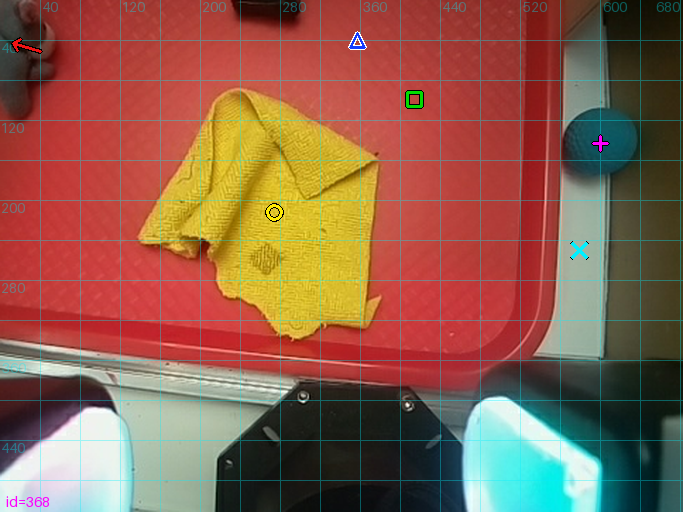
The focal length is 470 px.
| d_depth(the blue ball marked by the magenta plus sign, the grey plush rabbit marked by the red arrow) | 5 cm. |
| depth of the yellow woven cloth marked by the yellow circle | 29 cm. |
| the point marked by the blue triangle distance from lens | 31 cm. |
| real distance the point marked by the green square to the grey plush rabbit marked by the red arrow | 26 cm. |
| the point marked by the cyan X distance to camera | 32 cm. |
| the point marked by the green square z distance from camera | 31 cm. |
